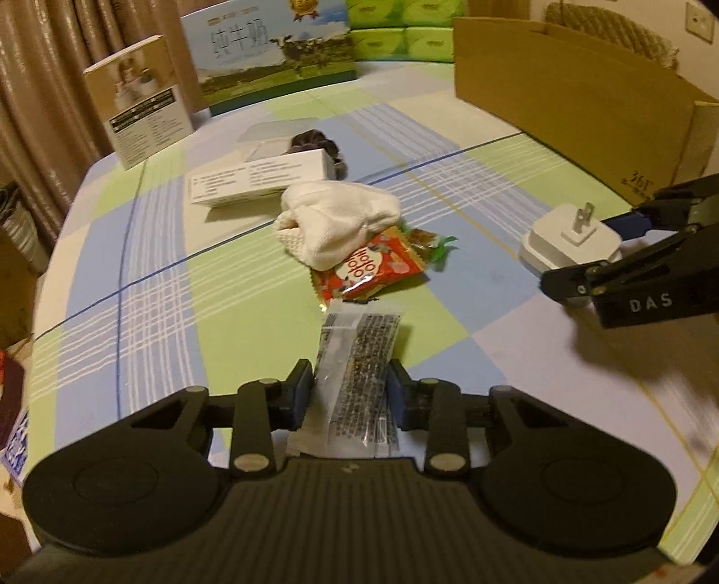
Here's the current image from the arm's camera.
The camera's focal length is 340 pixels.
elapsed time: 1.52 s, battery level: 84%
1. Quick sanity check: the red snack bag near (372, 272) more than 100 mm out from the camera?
yes
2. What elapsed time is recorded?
The recorded elapsed time is 1.52 s.
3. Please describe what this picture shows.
A black gripper reaches over a table with a checked cloth, on which lie small wrapped packets, a white cloth item, several boxes and a white plug adapter, while another black gripper is visible at the right.
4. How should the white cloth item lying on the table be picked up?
Pinch a fold and lift gently.
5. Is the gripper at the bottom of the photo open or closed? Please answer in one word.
Open
